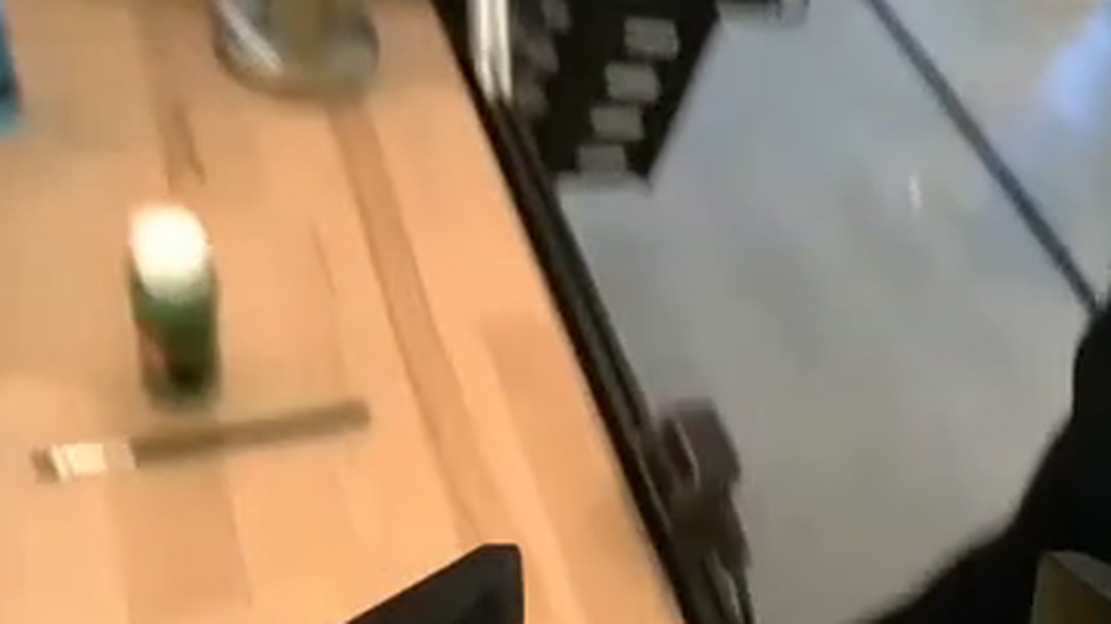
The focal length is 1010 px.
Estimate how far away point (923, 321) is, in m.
2.06
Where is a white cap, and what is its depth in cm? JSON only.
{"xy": [166, 234], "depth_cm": 40.0}
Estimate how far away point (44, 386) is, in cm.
45.1
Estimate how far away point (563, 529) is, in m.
0.50
